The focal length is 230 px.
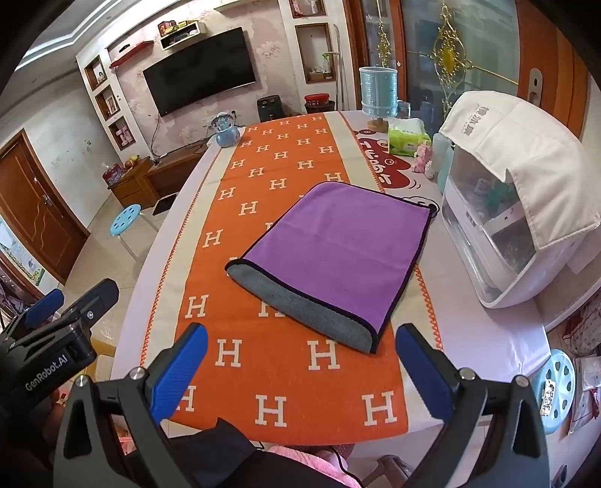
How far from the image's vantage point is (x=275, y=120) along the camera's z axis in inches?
38.01

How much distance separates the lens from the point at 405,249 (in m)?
0.40

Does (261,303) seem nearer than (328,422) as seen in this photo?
No

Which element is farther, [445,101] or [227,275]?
[445,101]

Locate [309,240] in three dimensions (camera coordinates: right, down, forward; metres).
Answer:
(0.016, -0.035, 0.448)

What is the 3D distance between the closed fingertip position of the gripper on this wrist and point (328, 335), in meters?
0.21

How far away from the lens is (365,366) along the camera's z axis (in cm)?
29.2

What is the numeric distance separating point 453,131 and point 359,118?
0.71 metres

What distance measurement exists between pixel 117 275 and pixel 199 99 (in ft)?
6.24

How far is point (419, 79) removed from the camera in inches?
23.35

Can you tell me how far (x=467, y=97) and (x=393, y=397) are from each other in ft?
1.55

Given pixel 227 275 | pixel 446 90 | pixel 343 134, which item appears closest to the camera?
pixel 227 275

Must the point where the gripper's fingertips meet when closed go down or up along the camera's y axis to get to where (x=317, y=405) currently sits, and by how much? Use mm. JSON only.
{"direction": "down", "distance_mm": 165}

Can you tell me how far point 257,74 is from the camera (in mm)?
1655

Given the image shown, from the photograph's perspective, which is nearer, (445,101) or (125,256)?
(445,101)

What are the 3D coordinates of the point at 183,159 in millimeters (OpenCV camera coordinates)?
(-1185, -994, 1949)

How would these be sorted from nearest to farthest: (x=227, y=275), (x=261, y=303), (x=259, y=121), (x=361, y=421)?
(x=361, y=421) → (x=261, y=303) → (x=227, y=275) → (x=259, y=121)

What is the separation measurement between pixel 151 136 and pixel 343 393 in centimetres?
297.0

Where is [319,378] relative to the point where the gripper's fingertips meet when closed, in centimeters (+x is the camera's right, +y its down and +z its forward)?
(2.4, 13.4, 16.3)

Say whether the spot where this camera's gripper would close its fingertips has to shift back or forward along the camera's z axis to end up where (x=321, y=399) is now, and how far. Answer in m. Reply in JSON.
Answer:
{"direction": "forward", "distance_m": 0.144}

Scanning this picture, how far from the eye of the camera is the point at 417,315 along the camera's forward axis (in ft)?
1.06

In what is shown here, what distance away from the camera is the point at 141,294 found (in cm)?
44.4

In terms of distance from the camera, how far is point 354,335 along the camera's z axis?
0.31 meters

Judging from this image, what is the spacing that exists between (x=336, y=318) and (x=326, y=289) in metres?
0.06

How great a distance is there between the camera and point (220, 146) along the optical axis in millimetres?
879

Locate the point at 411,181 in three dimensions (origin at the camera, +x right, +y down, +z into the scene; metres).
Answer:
(0.289, -0.201, 0.528)

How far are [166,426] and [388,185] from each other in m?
0.70
